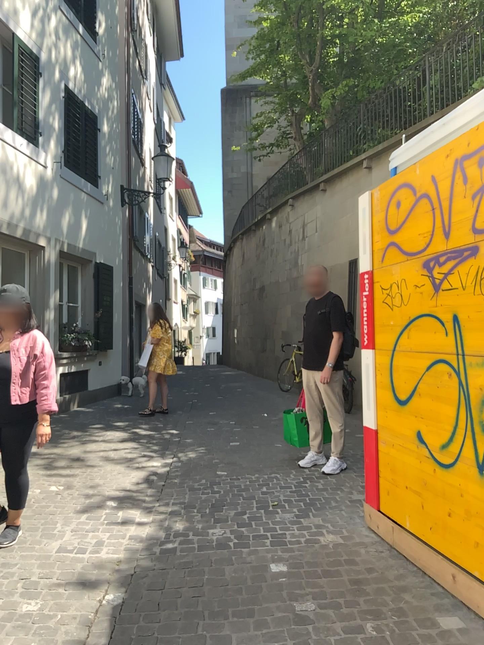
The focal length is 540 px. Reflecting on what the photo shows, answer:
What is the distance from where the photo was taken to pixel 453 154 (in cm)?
250

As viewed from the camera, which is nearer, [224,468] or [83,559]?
[83,559]

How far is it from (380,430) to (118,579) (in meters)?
1.73

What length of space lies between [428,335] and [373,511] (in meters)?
1.29

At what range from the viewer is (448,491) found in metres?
2.62

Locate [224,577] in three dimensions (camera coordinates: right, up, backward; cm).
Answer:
(-10, -135, -283)

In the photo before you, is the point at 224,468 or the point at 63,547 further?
the point at 224,468

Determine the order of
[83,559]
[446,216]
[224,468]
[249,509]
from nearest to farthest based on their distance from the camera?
[446,216] → [83,559] → [249,509] → [224,468]

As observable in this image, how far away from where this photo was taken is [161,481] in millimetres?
4617

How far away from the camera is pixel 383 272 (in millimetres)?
3277

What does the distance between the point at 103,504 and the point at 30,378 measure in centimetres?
131

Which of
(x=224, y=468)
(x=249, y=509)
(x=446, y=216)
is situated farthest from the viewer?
(x=224, y=468)

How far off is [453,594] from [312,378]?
102 inches

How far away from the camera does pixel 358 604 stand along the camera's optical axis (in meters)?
2.52

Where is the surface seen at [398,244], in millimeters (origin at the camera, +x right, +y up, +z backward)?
(888, 436, -3088)

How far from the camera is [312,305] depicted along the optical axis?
195 inches

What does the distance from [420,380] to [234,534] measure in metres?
1.53

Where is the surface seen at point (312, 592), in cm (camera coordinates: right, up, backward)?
(34, -133, -265)

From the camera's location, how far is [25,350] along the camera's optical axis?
10.7 feet

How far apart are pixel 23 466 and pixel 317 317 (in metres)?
2.74

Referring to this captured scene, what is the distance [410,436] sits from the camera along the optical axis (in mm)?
2955

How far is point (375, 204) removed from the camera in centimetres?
334
